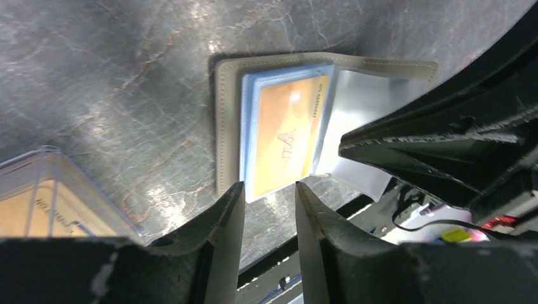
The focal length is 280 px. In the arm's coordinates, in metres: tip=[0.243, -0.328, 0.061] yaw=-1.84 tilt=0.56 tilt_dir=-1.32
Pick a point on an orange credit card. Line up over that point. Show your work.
Orange credit card: at (292, 101)
Going straight down, the gripper lands at: (241, 151)
Offset right in the image ≈ 0.034 m
Offset up in the image ≈ 0.029 m
Image right, in the arm's axes = (cos(yaw), sin(yaw)) = (cos(-1.84), sin(-1.84)) = (-0.266, -0.964)
Image up, in the arm's axes = (-sin(yaw), cos(yaw)) = (0.964, -0.266)
Move = offset right × image right + offset up × image up = 0.034 × (-0.266, -0.964) + 0.029 × (0.964, -0.266) = (0.019, -0.040) m
Goal = tip + move = (0.243, -0.328) + (0.019, -0.040) = (0.262, -0.368) m
Distance to move = √(0.019² + (-0.040)²) = 0.044 m
Lined up already (within 0.02 m)? 0.044 ≥ 0.02, so no
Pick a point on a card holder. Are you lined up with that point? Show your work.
Card holder: at (398, 69)
Going straight down, the gripper lands at: (241, 151)
Offset right in the image ≈ 0.126 m
Offset up in the image ≈ 0.035 m
Image right, in the arm's axes = (cos(yaw), sin(yaw)) = (cos(-1.84), sin(-1.84)) = (-0.266, -0.964)
Image up, in the arm's axes = (-sin(yaw), cos(yaw)) = (0.964, -0.266)
Move = offset right × image right + offset up × image up = 0.126 × (-0.266, -0.964) + 0.035 × (0.964, -0.266) = (0.000, -0.131) m
Goal = tip + move = (0.243, -0.328) + (0.000, -0.131) = (0.243, -0.459) m
Distance to move = √(0.000² + (-0.131)²) = 0.131 m
Lined up (within 0.02 m)? 0.131 ≥ 0.02, so no
